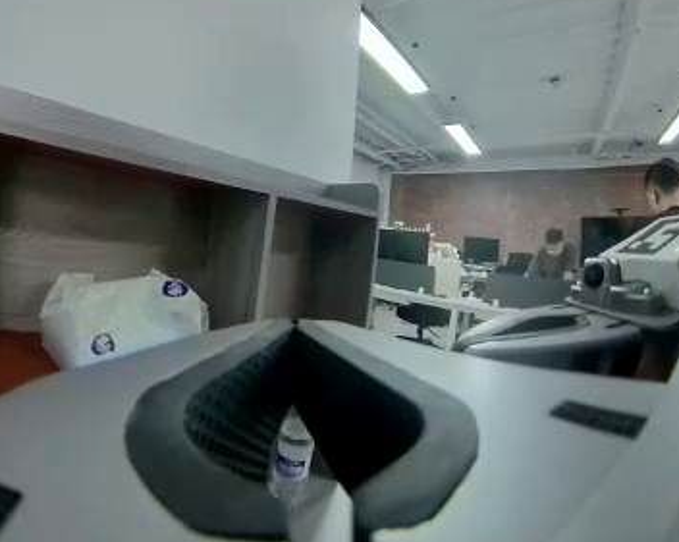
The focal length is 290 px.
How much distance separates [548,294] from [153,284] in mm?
2715

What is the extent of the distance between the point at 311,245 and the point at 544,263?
287.2 centimetres

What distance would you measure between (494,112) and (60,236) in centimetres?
447.0

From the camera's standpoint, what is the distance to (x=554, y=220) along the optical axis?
4.79 meters

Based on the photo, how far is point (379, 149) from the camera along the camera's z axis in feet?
15.34

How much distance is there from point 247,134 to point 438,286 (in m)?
2.48

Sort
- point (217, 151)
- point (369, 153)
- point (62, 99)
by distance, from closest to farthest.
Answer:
point (62, 99)
point (217, 151)
point (369, 153)

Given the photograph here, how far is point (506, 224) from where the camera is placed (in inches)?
200.48

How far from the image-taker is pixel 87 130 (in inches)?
8.70

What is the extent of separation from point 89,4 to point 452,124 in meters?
3.84

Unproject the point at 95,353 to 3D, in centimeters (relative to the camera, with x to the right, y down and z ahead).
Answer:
(-19.7, 8.3, 20.0)

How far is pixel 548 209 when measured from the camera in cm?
479.0

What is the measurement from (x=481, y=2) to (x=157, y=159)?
258.6 cm

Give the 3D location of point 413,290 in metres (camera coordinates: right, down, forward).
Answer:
(0.674, 0.186, 2.727)

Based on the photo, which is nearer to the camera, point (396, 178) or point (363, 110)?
point (363, 110)

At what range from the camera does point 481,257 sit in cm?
526.5

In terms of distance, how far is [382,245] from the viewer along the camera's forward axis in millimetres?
2961

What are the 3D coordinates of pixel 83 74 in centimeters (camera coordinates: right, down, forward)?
(-29.5, -21.0, 20.3)

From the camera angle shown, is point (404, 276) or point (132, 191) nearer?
point (132, 191)

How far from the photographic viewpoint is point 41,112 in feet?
0.58

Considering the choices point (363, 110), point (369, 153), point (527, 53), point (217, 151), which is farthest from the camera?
point (369, 153)

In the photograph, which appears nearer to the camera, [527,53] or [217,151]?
[217,151]

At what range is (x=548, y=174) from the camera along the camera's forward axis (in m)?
4.68
